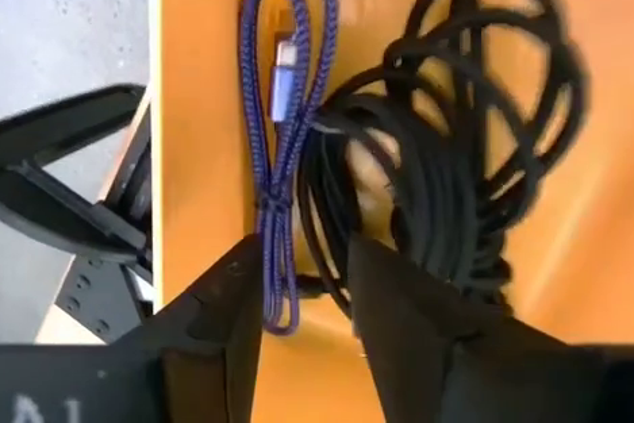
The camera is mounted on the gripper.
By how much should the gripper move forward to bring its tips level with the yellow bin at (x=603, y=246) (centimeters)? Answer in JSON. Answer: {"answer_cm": 3.6}
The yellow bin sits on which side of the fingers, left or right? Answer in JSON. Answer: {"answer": "right"}
